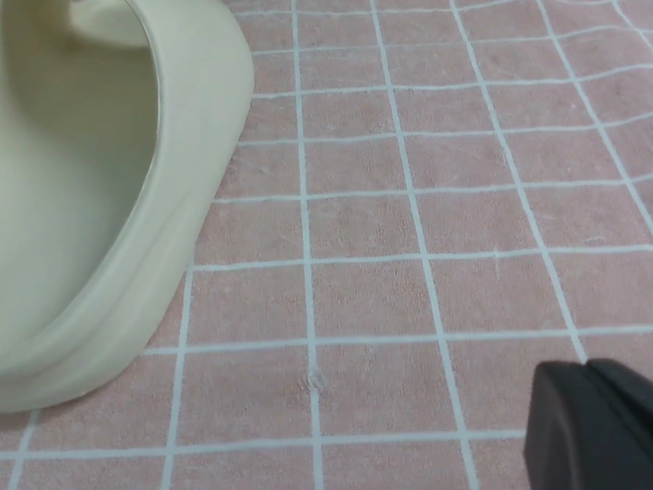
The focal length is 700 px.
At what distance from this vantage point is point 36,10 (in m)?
0.311

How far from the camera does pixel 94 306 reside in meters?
0.232

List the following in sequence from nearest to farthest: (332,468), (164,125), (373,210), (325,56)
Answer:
(332,468) < (164,125) < (373,210) < (325,56)

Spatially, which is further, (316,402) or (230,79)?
(230,79)

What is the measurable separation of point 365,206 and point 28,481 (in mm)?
172

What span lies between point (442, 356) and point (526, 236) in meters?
0.073

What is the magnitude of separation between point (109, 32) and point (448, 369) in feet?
0.790

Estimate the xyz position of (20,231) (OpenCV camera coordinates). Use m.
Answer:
(-0.121, -0.005, 0.275)

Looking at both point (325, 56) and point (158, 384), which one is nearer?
point (158, 384)

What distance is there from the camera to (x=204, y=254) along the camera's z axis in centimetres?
29.3

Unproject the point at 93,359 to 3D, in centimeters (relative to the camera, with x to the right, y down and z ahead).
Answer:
(-8.0, 3.9, 23.7)

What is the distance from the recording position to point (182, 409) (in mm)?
243

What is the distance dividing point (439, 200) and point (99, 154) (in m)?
0.152

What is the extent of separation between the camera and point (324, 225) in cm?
30.4

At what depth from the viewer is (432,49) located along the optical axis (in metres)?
0.396

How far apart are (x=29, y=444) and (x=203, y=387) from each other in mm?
60

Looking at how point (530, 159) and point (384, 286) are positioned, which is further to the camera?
point (530, 159)

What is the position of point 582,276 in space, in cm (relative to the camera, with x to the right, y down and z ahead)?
(10.1, 1.3, 28.2)

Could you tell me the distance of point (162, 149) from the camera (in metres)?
0.268

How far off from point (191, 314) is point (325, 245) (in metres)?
0.064

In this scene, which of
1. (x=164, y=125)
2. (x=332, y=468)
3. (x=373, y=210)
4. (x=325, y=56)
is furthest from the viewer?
(x=325, y=56)

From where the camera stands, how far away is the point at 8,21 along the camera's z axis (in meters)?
0.292

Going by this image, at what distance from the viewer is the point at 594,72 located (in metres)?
0.378
